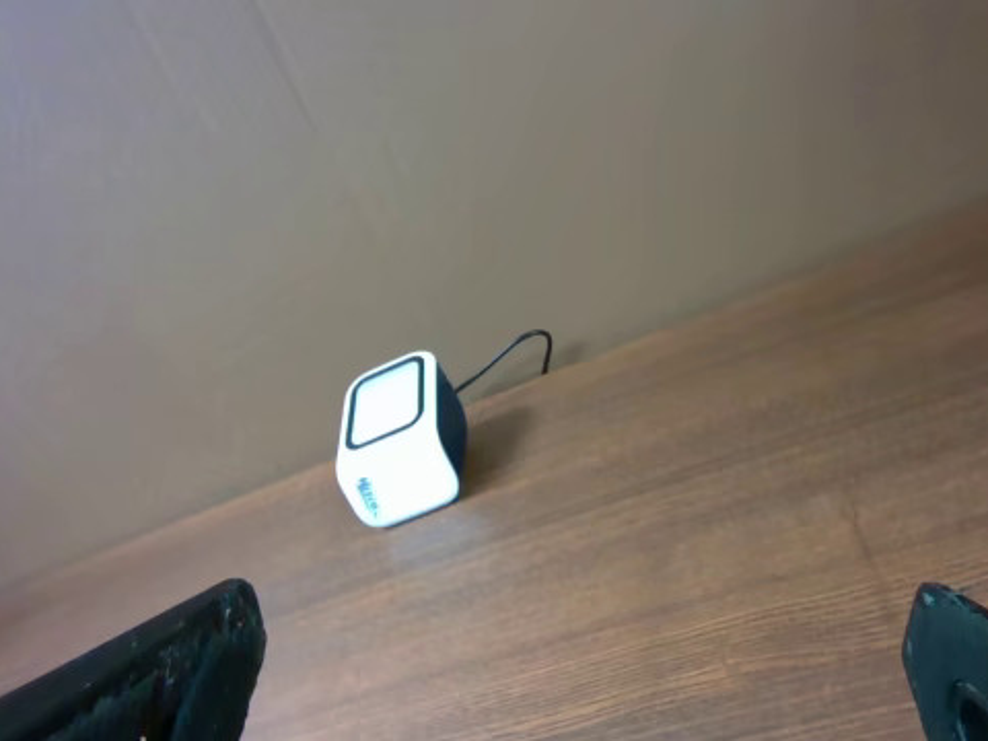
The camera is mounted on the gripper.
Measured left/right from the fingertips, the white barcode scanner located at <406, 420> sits 14 cm left.
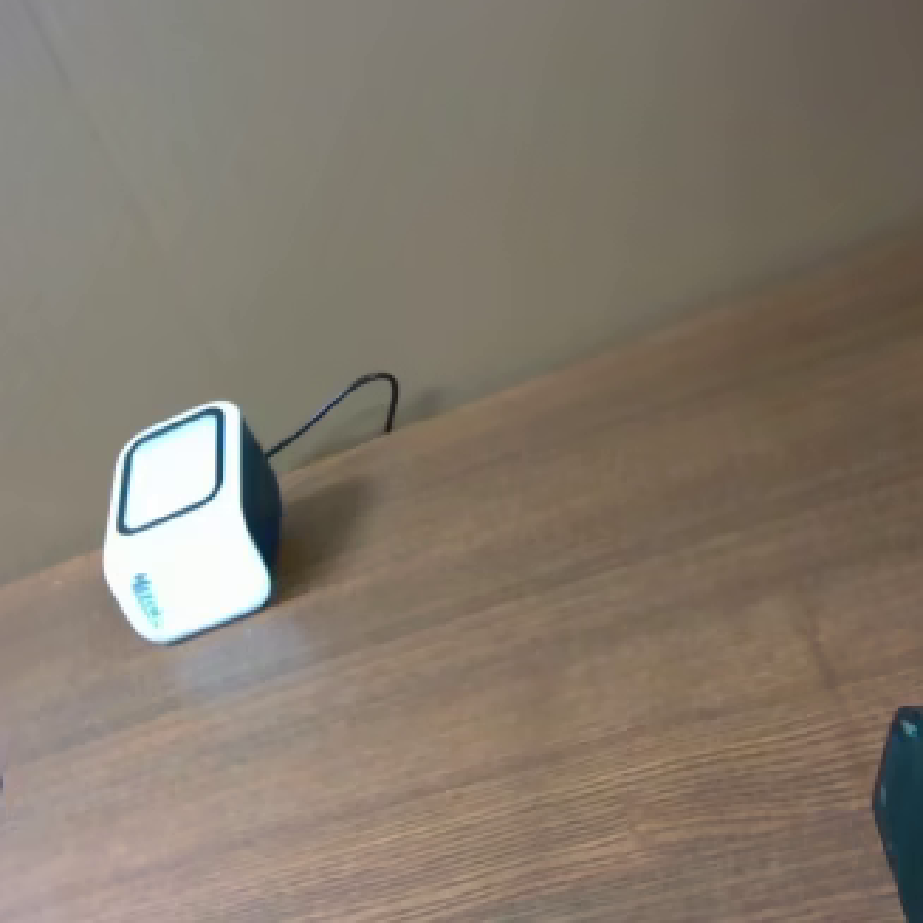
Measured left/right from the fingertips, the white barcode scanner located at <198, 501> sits 14 cm left.
